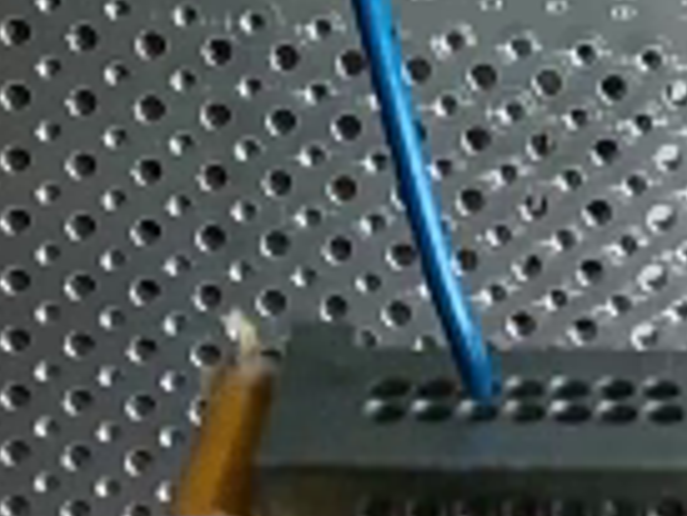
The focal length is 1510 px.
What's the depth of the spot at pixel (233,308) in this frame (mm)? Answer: 486 mm
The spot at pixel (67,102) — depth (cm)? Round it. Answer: 47 cm
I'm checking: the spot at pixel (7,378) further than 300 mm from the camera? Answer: yes
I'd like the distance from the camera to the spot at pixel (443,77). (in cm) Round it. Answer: 45 cm
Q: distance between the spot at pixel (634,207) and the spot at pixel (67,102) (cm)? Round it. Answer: 18 cm
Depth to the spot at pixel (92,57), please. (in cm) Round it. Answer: 46 cm
